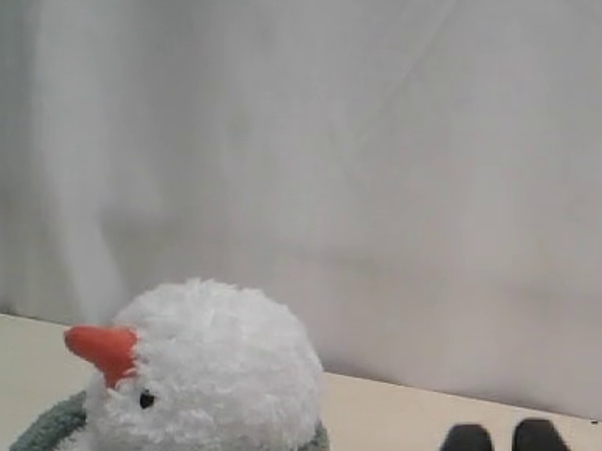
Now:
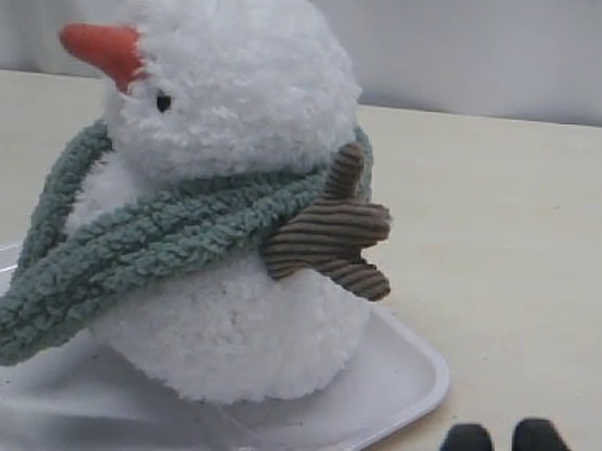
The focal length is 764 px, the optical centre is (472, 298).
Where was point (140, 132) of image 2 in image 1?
[119, 425]
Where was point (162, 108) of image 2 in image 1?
[144, 405]
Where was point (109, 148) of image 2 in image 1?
[81, 426]
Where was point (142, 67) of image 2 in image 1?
[134, 368]
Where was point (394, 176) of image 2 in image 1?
[343, 447]
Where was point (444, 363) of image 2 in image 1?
out of view
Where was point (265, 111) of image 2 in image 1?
[238, 414]
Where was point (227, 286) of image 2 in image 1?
out of view
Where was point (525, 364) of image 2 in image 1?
out of view
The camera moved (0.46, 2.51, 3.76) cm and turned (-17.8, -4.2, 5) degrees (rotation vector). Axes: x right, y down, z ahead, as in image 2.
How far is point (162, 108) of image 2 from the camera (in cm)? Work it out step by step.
In image 1: (144, 405)
Lens distortion: small
Corrected for the turn = (144, 405) rotated by (17.8, 4.2, -5) degrees = (209, 191)
Parallax in y = 191 − 108 = 83 px
Pixels from centre = 191 − 298 = -107 px
Depth = (focal length × move down − pixels from centre × move ahead) ÷ parallax = (764 × 2.51 − (-107) × 3.76) ÷ 83 = (1917.64 − (-402.32)) ÷ 83 = 2319.96 ÷ 83 = 28.0 cm
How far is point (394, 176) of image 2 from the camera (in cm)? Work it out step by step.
In image 1: (343, 447)
Lens distortion: small
Corrected for the turn = (343, 447) rotated by (17.8, 4.2, -5) degrees = (405, 215)
Parallax in y = 215 − 176 = 39 px
Pixels from centre = 215 − 298 = -83 px
Depth = (focal length × move down − pixels from centre × move ahead) ÷ parallax = (764 × 2.51 − (-83) × 3.76) ÷ 39 = (1917.64 − (-312.08)) ÷ 39 = 2229.72 ÷ 39 = 57.2 cm
